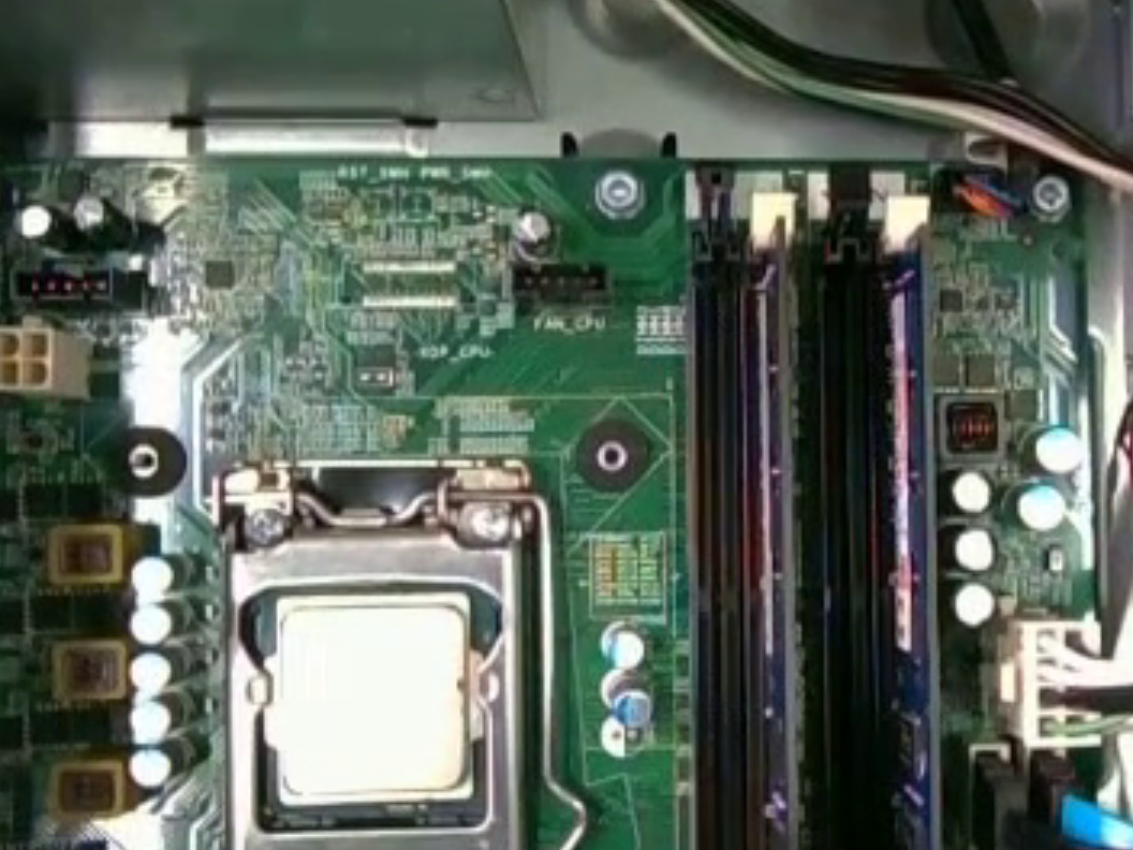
Does dragging the processor socket leftward take it away from the middle of the image? yes
Would you be wrong to say the processor socket is in neither the centre nor the left of the picture? yes
